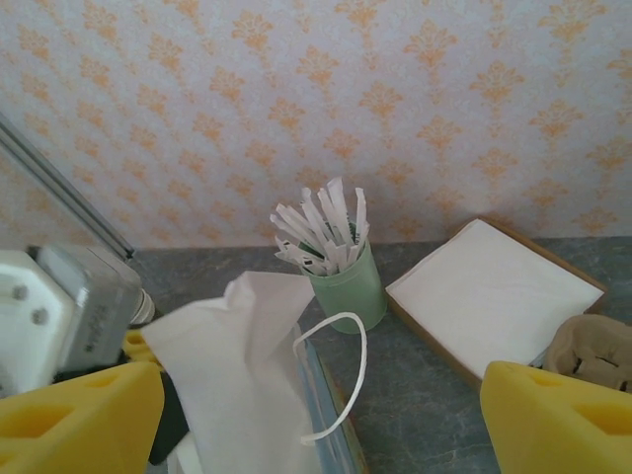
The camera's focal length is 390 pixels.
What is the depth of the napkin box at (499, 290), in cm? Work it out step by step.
Physical span ≈ 21.9 cm
Endpoints: (435, 352), (544, 248)
Apparent span = √((544 − 435)² + (352 − 248)²) = 151 px
Depth = focal length × physical span / apparent span = 390 × 21.9 / 151 = 56.6 cm
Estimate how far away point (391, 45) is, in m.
0.465
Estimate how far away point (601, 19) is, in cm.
39.5
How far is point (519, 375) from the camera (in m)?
0.080
